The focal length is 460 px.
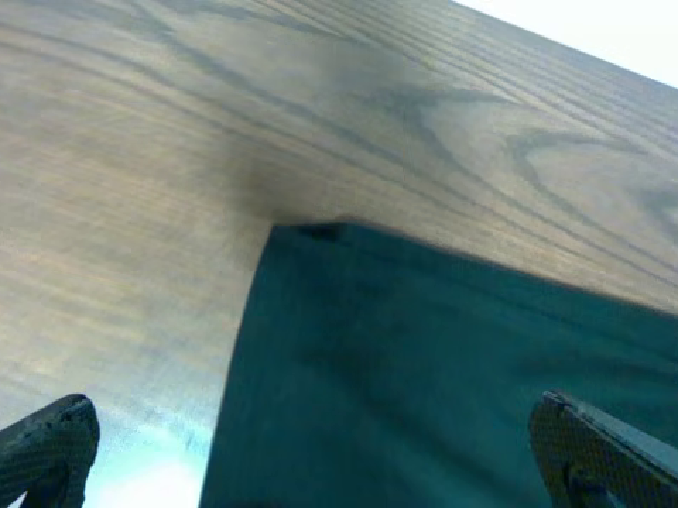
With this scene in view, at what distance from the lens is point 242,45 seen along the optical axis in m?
0.308

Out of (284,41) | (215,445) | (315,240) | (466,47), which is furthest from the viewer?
(466,47)

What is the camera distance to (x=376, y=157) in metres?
0.311

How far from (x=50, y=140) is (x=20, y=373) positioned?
14.0 centimetres

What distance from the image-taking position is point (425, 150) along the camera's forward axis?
319 mm

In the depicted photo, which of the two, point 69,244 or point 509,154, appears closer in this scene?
point 69,244

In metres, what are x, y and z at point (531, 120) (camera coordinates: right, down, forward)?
(0.139, -0.097, 0.339)

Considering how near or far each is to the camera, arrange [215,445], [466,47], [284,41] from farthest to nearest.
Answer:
[466,47] → [284,41] → [215,445]

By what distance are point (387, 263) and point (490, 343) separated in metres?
0.085

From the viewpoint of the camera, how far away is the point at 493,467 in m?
0.288

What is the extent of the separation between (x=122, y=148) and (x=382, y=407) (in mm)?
228

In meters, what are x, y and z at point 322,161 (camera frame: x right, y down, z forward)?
(-0.011, -0.061, 0.304)

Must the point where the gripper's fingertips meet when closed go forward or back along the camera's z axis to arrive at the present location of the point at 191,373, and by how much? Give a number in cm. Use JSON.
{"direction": "forward", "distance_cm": 16.9}

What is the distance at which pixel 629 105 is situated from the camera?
0.357 meters

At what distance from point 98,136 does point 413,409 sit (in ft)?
0.853

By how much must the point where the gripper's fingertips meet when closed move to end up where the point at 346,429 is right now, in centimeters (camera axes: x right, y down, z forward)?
(1.0, 7.2, 18.1)

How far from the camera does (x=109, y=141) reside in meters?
0.279

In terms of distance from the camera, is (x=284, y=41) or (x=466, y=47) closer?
(x=284, y=41)

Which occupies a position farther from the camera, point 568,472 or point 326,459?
point 326,459

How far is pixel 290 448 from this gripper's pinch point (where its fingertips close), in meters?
0.192

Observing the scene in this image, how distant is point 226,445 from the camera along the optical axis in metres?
0.261

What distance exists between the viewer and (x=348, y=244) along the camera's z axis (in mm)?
296

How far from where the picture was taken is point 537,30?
1.153ft

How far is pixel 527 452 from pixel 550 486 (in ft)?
0.767

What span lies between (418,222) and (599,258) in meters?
0.134

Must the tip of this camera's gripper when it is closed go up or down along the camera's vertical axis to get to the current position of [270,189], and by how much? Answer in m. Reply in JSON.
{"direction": "up", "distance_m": 0.075}

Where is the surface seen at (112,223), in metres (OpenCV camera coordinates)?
(-0.138, -0.018, 0.271)
